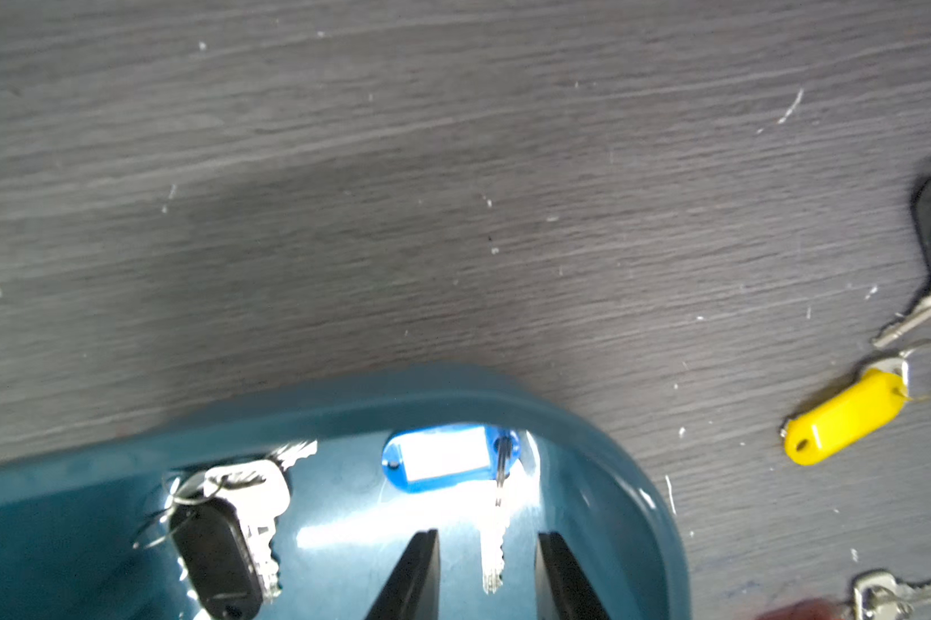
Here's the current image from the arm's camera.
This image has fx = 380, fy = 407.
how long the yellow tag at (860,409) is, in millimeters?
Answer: Around 49 millimeters, longest side.
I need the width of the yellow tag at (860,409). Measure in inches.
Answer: Best guess: 0.7 inches.
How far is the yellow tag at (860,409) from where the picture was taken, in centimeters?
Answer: About 13.9 centimeters.
